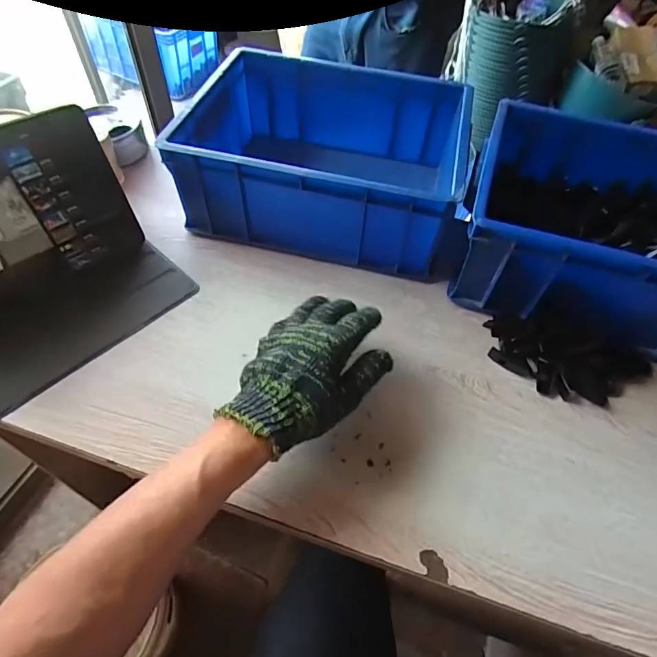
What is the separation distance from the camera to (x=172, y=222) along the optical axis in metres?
0.59

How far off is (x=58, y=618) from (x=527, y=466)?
1.264 ft

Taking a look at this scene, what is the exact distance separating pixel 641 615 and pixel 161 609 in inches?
28.74

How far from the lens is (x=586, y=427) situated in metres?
0.44

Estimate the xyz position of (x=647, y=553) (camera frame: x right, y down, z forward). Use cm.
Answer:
(27.4, 19.3, 37.5)

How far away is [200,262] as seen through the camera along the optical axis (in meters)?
0.55

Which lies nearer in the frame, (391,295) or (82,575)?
(82,575)

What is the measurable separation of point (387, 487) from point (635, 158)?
0.53 m

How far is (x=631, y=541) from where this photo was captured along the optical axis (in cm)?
38.1

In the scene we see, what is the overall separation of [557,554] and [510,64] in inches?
52.13

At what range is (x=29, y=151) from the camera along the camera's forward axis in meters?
0.44

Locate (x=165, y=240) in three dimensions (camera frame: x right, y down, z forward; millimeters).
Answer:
(-212, -114, 568)

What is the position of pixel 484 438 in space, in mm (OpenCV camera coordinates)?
(154, 108, 430)

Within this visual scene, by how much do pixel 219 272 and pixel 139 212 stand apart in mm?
162

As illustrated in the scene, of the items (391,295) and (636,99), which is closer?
(391,295)

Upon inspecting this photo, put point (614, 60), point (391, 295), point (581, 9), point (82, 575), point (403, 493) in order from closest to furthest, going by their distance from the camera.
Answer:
1. point (82, 575)
2. point (403, 493)
3. point (391, 295)
4. point (581, 9)
5. point (614, 60)

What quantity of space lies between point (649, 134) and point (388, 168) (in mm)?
335

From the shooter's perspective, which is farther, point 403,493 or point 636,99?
point 636,99

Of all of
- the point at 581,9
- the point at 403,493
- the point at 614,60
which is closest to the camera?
the point at 403,493

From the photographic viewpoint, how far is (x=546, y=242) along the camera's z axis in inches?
16.64

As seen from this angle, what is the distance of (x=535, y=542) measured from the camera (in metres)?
0.38

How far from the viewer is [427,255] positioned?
51.6 centimetres

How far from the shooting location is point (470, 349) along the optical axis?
0.49 m
